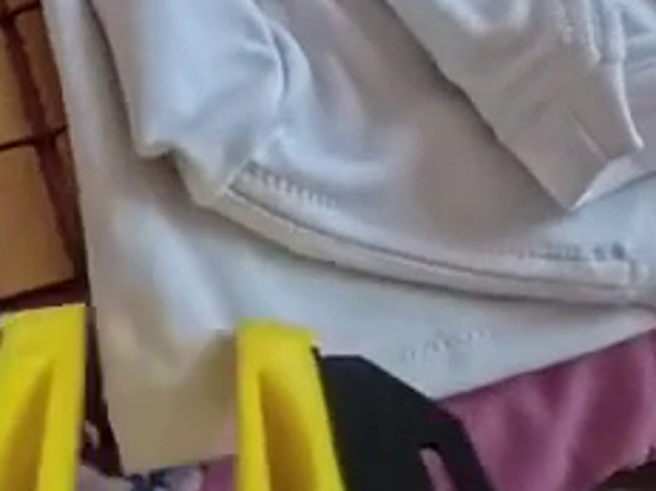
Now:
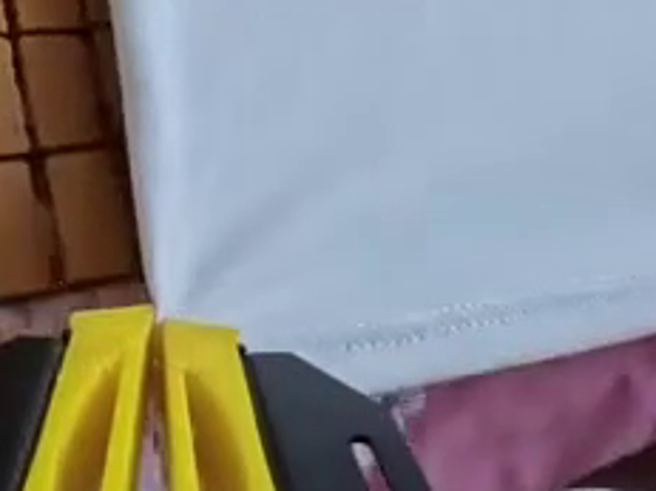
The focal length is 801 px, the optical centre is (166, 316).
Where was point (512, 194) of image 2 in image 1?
[304, 193]
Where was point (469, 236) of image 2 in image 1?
[241, 258]
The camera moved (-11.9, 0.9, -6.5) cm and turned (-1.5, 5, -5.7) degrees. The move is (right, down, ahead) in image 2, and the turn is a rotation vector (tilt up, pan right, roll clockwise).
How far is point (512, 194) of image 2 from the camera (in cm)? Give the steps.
Match in image 1: (304, 193)
Lens distortion: too large to triangulate
Depth: about 31.4 cm
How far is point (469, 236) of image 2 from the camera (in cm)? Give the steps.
Match in image 1: (241, 258)
Lens distortion: too large to triangulate
Depth: about 30.9 cm
